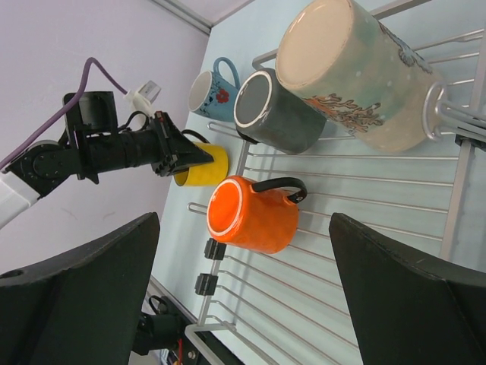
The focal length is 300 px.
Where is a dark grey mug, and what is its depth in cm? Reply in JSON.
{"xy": [270, 115], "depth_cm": 33.3}
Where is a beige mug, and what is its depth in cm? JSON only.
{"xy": [342, 61], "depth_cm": 19.7}
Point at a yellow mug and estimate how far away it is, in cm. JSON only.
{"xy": [208, 174], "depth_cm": 56.5}
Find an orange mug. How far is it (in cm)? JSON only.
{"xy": [252, 216], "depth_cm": 32.9}
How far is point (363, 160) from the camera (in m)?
0.37
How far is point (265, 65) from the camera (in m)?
0.58
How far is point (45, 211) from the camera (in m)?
0.71
